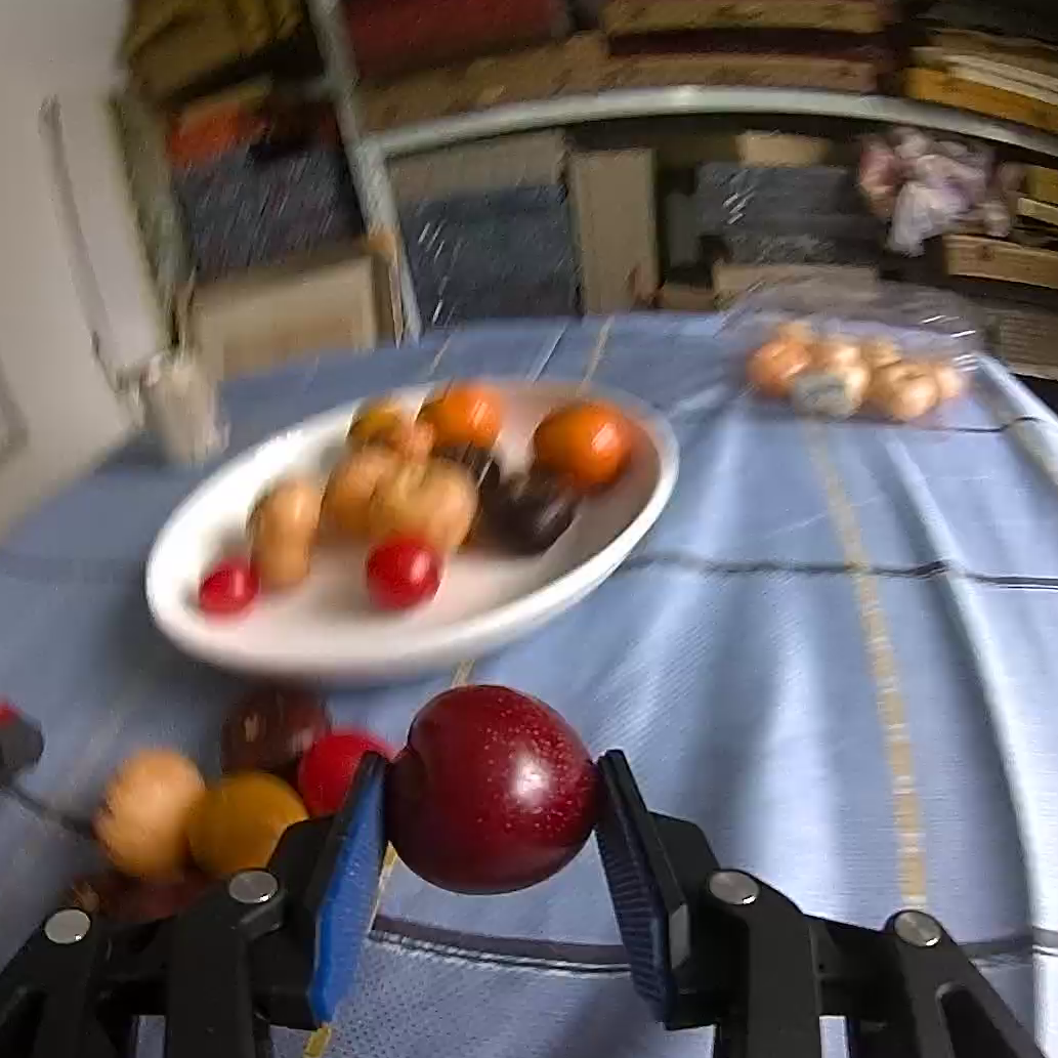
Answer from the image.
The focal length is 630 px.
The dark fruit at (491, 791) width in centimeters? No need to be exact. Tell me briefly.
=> About 4 cm, judging by the image.
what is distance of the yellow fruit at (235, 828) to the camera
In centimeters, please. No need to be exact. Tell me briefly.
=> The depth is 16 cm.
